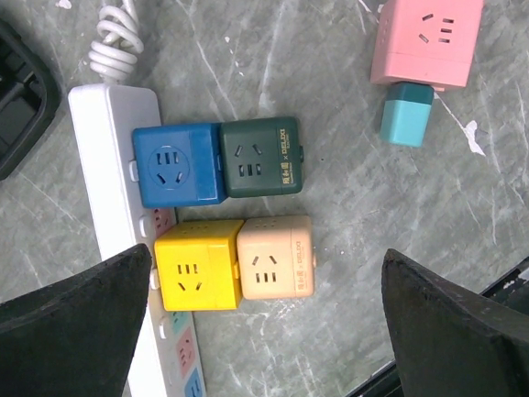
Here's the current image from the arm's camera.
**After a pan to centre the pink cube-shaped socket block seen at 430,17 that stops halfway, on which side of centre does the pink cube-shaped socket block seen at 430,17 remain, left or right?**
right

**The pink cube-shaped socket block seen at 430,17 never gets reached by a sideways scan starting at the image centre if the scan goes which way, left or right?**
left

